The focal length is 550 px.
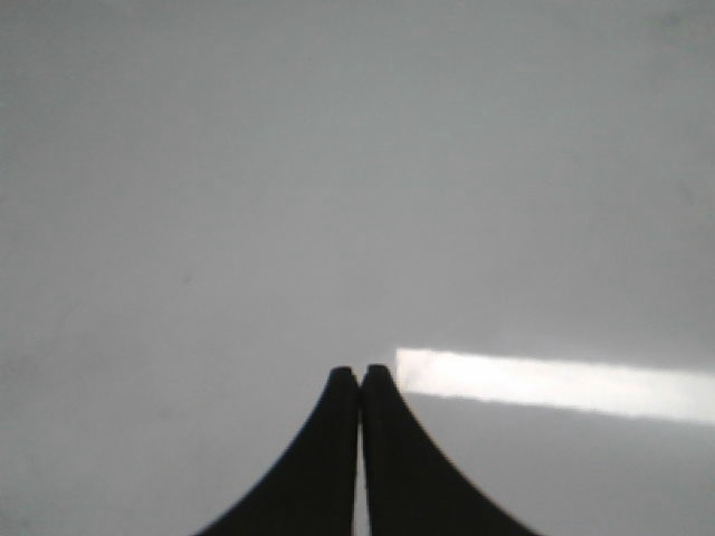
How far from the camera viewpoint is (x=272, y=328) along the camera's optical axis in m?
0.28

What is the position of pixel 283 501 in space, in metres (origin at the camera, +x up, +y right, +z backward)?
(-0.031, -0.010, -0.070)

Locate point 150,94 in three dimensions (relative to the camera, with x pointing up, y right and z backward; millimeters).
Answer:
(124, -163, -423)

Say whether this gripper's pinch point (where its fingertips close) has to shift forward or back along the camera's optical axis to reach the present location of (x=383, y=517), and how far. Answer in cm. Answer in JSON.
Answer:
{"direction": "back", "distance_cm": 5.1}

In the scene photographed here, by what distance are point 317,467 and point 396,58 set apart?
356 mm

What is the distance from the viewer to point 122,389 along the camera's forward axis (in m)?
0.28

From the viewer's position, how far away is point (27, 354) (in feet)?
0.99

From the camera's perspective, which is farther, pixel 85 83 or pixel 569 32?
pixel 85 83

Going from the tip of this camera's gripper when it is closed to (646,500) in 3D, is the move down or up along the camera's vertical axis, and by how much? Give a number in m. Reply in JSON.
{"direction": "down", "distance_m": 0.059}

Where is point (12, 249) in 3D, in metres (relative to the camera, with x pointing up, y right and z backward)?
(0.004, -0.224, -0.354)

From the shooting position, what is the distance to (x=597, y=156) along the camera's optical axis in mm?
308

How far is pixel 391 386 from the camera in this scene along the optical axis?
10.5cm

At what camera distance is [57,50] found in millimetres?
478

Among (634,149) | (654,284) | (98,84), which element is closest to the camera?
(654,284)

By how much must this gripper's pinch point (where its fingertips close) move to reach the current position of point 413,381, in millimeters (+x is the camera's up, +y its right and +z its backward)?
(-25, 23, -131)

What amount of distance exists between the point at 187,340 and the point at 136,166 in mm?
154

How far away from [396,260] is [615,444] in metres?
0.13

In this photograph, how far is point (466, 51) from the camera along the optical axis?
14.86 inches

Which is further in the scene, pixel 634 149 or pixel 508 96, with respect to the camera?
pixel 508 96

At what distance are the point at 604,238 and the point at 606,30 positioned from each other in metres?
0.17

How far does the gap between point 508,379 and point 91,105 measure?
1.234 ft

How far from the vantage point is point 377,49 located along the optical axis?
40.0 centimetres

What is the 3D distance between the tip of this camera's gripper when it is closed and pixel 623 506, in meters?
0.14

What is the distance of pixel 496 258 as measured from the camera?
27.9 cm

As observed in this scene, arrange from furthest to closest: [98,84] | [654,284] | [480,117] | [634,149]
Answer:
[98,84] → [480,117] → [634,149] → [654,284]

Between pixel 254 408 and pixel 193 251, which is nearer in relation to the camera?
pixel 254 408

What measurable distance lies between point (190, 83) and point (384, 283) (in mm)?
246
